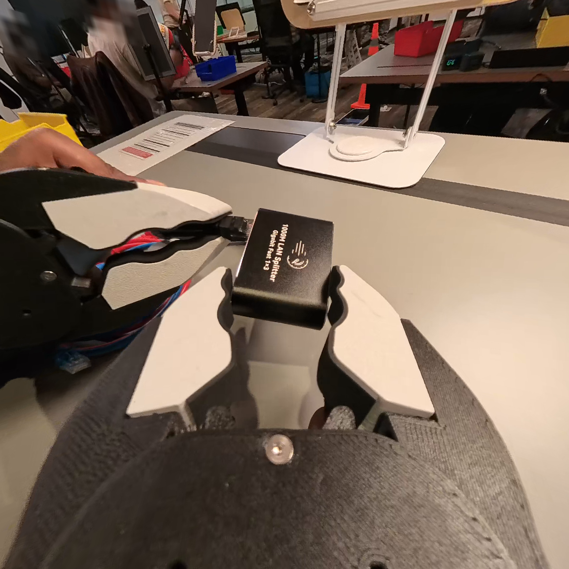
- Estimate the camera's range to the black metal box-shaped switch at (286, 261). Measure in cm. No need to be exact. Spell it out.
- Fourteen centimetres.
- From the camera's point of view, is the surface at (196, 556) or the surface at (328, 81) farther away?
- The surface at (328, 81).
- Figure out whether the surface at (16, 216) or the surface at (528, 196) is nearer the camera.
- The surface at (16, 216).
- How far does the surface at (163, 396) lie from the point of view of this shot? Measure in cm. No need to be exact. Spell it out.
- Six centimetres.
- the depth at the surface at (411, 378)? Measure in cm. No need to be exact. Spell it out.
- Seven centimetres.
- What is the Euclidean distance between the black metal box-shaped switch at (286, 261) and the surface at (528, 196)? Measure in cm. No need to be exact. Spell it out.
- Thirty-one centimetres.
